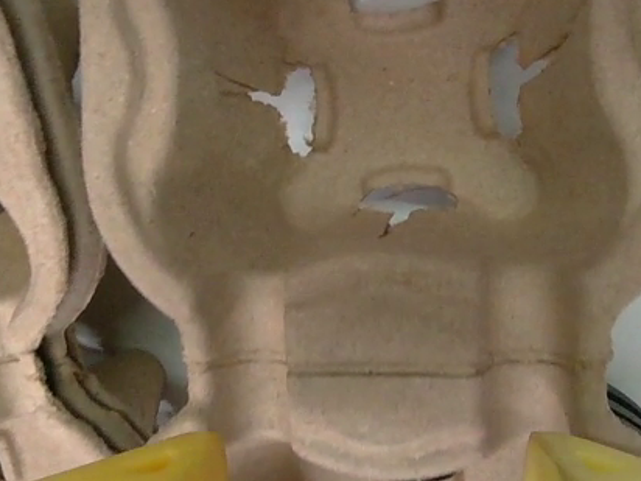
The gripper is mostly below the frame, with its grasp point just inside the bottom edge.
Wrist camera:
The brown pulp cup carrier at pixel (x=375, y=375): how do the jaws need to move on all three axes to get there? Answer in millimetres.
left by 0 mm, then up by 10 mm, then forward by 9 mm
